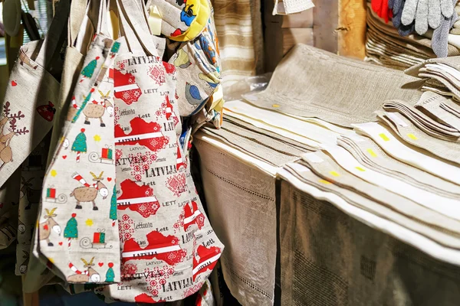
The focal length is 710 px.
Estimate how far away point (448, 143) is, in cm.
133.9
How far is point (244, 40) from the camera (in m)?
1.880
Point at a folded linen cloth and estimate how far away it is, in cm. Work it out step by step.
Pixel: (332, 87)
Opposite edges: (244, 95), (419, 92)
Span in pixels = sqrt((419 - 244)^2 + (95 - 92)^2) = 175 px
Actual span ≈ 41.7 cm
Distance = focal length * actual span / span in pixels = 710 * 41.7 / 175 = 169.2 cm
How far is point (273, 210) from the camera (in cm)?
137.5
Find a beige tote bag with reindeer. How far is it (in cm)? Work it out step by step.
Pixel: (83, 180)
Opposite edges: (77, 281), (104, 1)
Span in pixels = sqrt((104 - 77)^2 + (281 - 1)^2) = 281 px
Actual span ≈ 50.2 cm
Distance = focal length * actual span / span in pixels = 710 * 50.2 / 281 = 126.8 cm
